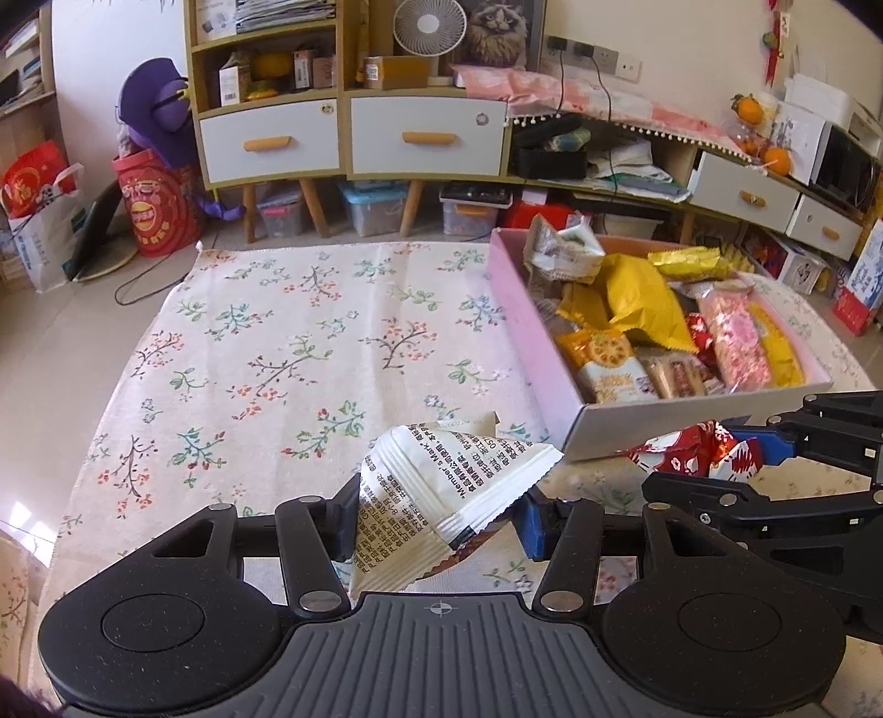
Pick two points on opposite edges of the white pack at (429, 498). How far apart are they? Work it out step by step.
Actual size ≈ 4.2 cm
Edges: (374, 443), (470, 538)
Size in pixels = √((470 − 374)² + (538 − 443)²) = 135 px
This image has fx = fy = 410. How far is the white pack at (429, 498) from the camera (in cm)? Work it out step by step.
Depth = focal length × actual size / size in pixels = 410 × 4.2 / 135 = 12.8 cm
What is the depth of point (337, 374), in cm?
26.7
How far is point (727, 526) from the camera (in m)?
0.112
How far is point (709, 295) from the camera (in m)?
0.258
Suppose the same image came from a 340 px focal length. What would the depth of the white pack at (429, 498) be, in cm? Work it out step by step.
Depth = focal length × actual size / size in pixels = 340 × 4.2 / 135 = 10.6 cm
